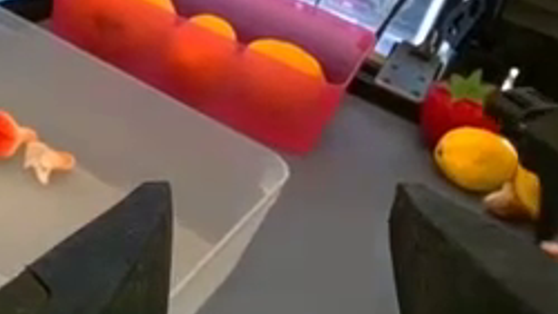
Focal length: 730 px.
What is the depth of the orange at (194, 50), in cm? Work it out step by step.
True size ~ 4.9 cm
Edge pixels: (172, 42), (231, 64)
Size in the image = sqrt((231 - 172)**2 + (64 - 42)**2) = 63 px
Depth = focal length * true size / size in the image = 730 * 4.9 / 63 = 56.8 cm
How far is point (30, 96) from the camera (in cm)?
45.2
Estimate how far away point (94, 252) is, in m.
0.082
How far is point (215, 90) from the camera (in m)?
0.556
